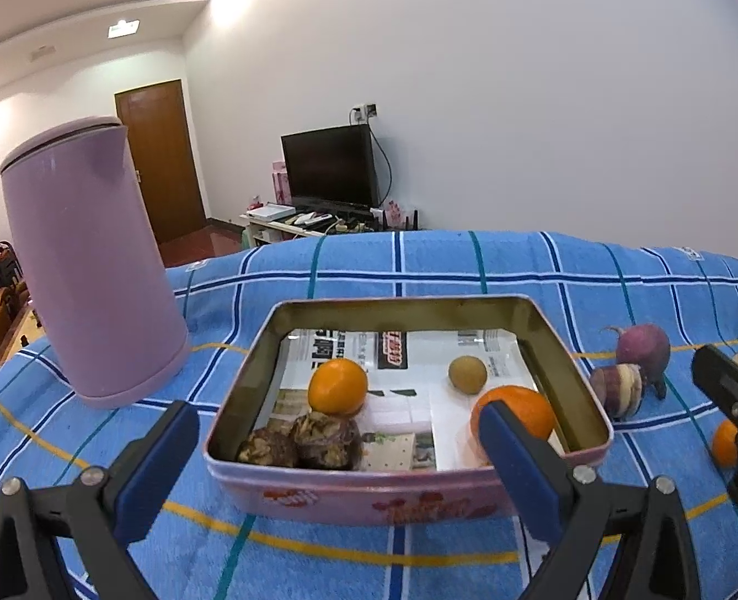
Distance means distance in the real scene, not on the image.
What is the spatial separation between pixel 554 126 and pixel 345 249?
3.857ft

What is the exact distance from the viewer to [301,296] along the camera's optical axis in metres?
0.303

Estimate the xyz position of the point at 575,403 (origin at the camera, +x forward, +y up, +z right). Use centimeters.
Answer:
(16.5, -5.9, 12.3)

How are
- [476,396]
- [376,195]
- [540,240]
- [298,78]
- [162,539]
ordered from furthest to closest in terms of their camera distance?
[298,78] → [376,195] → [540,240] → [476,396] → [162,539]

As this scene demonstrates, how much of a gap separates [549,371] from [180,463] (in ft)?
0.728

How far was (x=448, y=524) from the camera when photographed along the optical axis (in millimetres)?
140

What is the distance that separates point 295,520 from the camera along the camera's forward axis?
0.474ft

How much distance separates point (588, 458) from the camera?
0.118 meters

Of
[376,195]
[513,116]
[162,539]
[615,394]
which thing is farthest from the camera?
[376,195]

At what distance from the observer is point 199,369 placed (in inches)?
10.11

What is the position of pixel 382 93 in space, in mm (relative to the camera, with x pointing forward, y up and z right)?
(1501, 1058, 91)

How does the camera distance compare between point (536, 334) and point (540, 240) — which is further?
point (540, 240)

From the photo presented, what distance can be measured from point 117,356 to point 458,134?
1.487 m

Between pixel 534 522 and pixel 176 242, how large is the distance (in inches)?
170.63

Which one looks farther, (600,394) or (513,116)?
(513,116)

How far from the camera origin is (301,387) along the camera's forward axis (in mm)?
237

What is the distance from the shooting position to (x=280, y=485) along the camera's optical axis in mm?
127

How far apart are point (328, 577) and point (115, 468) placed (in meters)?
0.114

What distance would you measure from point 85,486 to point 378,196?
1.761m

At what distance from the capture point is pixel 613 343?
0.244 meters

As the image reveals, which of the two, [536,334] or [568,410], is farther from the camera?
[536,334]

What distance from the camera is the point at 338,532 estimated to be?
0.459ft

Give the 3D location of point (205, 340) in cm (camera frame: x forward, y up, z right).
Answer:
(29.7, -3.9, -15.8)
